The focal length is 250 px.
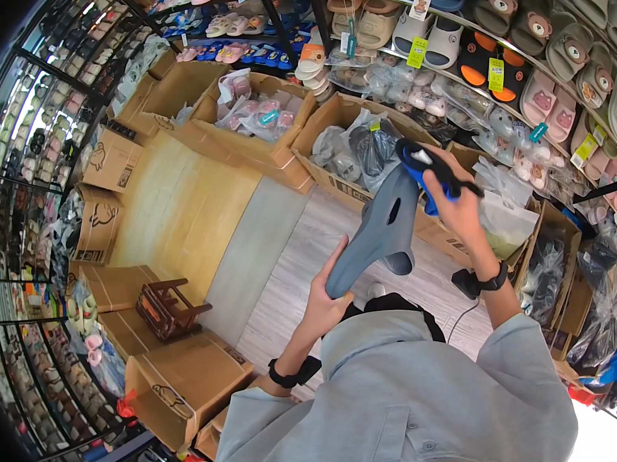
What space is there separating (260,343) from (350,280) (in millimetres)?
1513

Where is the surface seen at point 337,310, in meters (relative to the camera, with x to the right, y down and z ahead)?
(0.042, 0.120, 0.356)

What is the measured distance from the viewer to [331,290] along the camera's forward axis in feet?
1.19

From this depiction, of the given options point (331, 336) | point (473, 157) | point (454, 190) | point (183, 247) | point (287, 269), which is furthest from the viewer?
point (183, 247)

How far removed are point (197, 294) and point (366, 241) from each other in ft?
6.03

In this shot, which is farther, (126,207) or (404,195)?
(126,207)

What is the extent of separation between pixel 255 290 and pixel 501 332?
1.59 m

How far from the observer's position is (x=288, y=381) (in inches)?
15.71

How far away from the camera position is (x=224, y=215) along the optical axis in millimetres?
1848

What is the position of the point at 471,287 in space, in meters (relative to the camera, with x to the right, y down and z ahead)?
(0.291, 0.102, 0.363)

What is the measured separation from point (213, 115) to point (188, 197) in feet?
2.91

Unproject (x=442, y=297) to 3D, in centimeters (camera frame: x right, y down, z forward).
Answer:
(86.0, 43.5, 138.2)

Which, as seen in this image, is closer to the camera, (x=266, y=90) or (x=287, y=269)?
(x=266, y=90)

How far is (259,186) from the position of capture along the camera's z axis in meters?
1.82

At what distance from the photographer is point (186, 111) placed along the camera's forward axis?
153.0 centimetres

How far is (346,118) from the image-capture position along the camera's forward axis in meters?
1.27

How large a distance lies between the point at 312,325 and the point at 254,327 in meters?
1.48

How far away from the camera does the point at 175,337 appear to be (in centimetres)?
139.3

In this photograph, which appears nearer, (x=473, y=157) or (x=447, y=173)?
(x=447, y=173)

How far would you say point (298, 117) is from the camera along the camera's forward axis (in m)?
1.02

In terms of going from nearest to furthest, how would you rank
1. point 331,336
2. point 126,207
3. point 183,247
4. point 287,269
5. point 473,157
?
point 331,336, point 473,157, point 287,269, point 183,247, point 126,207

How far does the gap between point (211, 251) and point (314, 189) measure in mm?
939

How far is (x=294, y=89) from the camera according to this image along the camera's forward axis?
1.05 metres
